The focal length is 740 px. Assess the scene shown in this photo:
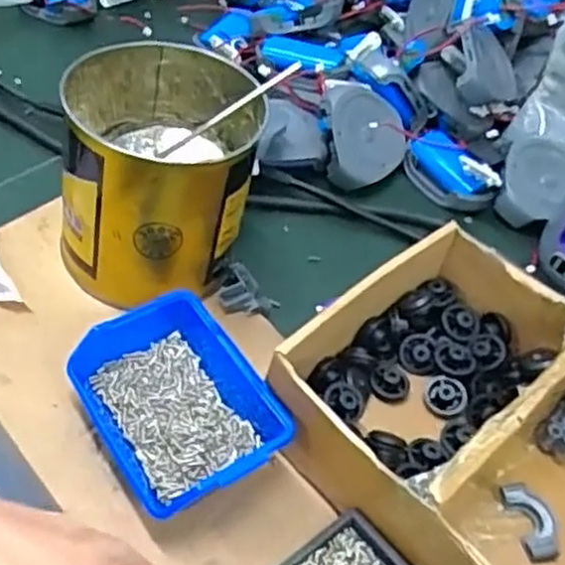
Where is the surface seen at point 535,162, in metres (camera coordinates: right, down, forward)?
(0.188, -0.092, 0.596)

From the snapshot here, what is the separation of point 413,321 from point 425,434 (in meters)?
0.070

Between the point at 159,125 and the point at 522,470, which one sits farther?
the point at 159,125

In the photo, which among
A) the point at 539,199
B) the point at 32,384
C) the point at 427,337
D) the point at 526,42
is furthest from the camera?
the point at 526,42

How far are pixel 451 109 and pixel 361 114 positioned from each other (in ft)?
0.319

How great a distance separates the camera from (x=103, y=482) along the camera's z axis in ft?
1.285

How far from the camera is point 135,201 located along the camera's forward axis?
40.7 cm

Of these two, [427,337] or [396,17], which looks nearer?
[427,337]

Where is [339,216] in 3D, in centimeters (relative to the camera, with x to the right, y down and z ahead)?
(3.9, -4.8, 55.2)

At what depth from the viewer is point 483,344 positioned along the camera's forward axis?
0.471 metres

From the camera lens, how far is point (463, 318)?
0.477 metres

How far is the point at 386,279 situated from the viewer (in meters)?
0.441

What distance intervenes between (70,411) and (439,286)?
0.783ft

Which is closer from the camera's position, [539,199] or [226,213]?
[226,213]

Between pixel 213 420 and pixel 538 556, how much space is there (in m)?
0.178

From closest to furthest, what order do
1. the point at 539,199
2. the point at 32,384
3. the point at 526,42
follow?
the point at 32,384 < the point at 539,199 < the point at 526,42

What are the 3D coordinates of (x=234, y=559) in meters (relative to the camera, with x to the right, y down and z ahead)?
(-0.025, 0.139, 0.380)

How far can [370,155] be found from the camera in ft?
1.882

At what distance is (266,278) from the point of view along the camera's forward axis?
517mm

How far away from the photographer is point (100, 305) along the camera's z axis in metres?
0.460

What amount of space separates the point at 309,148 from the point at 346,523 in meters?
0.283

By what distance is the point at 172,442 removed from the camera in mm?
397

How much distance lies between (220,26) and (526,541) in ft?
1.524
